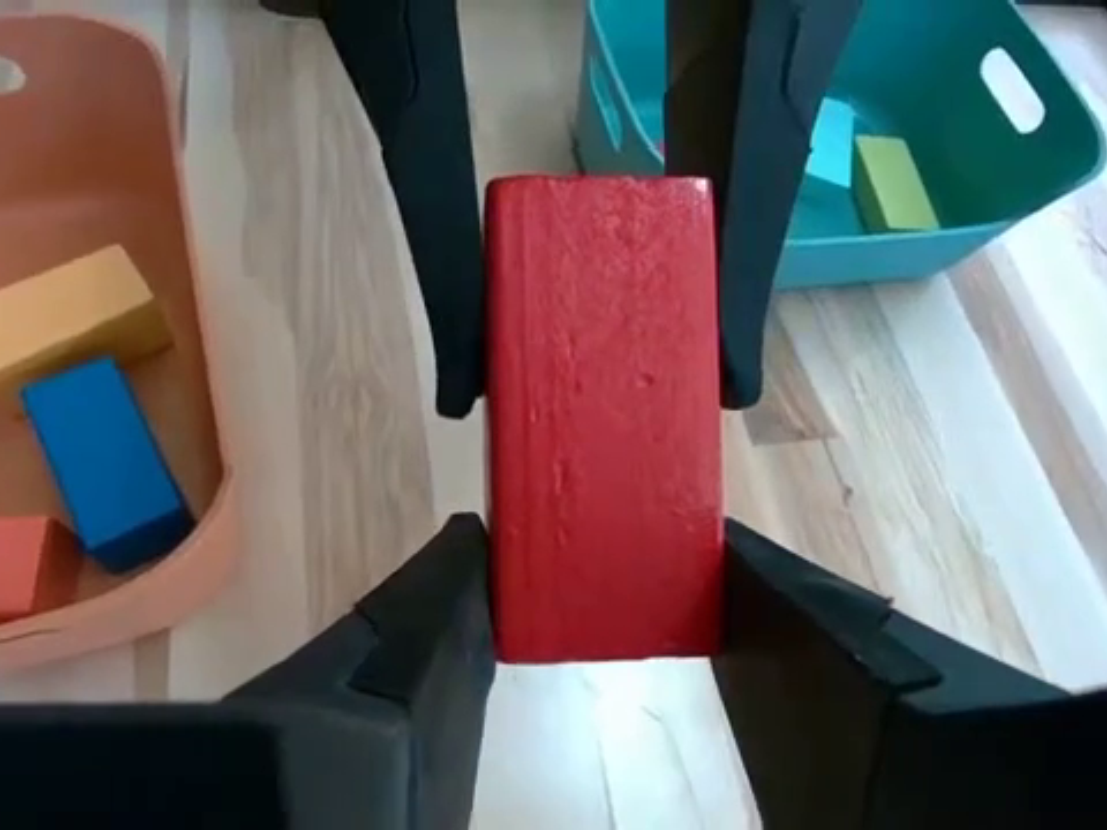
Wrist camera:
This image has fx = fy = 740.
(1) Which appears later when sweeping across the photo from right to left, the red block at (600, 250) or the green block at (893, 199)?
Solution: the red block
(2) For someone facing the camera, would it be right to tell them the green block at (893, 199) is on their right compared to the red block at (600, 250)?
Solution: no
